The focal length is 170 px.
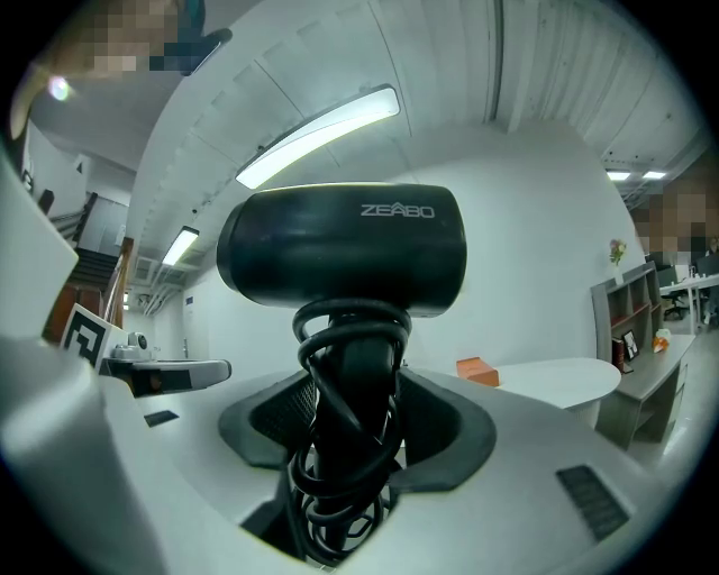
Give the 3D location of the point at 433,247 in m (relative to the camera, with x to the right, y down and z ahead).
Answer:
(0.035, -0.017, 0.074)

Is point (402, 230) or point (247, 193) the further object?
point (247, 193)

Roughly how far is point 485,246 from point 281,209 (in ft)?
3.894

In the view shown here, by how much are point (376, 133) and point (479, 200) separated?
99.6 centimetres

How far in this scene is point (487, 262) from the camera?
35.00 inches

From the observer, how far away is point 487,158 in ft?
3.116

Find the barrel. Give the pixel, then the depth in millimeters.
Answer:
(343,248), 77 millimeters

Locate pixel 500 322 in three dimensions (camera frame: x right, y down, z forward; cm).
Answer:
(82.8, 23.0, 80.9)

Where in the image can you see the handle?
(346, 428)

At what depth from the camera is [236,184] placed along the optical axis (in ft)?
4.426

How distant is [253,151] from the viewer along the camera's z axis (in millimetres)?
1082

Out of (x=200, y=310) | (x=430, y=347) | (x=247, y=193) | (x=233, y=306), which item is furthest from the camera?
(x=200, y=310)

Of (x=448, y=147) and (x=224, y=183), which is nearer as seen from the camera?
(x=448, y=147)

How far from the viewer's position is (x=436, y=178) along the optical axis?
1.084 metres

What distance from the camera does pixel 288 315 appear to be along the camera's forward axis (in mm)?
1378

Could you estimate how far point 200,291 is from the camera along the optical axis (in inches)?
85.48

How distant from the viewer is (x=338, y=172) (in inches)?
56.63

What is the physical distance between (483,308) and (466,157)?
114.2 centimetres

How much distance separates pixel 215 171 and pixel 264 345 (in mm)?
1712
